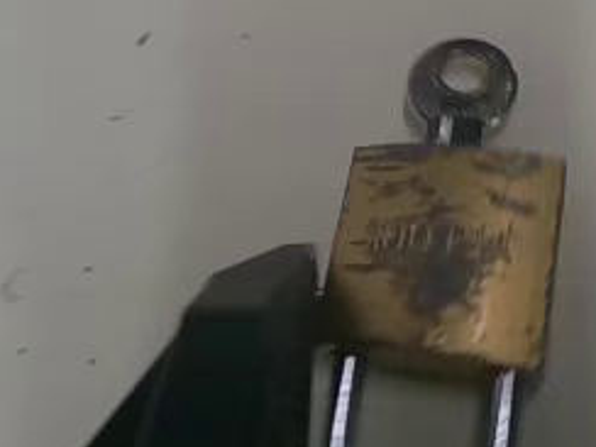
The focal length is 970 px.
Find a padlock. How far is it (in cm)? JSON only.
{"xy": [448, 228], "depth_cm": 9.6}
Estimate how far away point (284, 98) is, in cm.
11.5
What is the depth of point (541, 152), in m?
0.100
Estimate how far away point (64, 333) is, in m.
0.106
